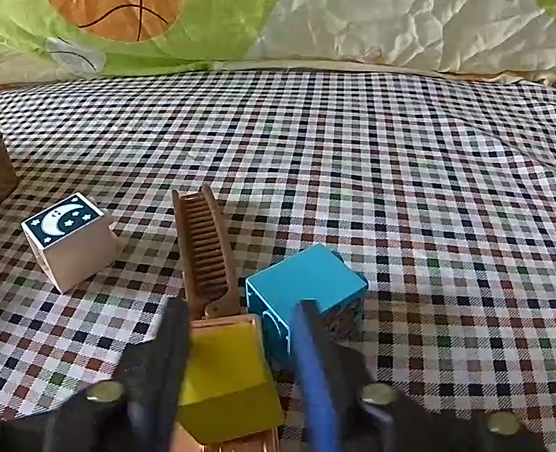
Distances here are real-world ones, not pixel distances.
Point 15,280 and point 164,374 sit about 17 cm from each other.
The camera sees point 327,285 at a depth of 16 cm.
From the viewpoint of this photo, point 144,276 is 21 cm away.
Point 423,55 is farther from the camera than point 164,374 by 30 cm.
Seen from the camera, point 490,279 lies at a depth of 20 cm.
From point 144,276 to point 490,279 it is 18 cm.
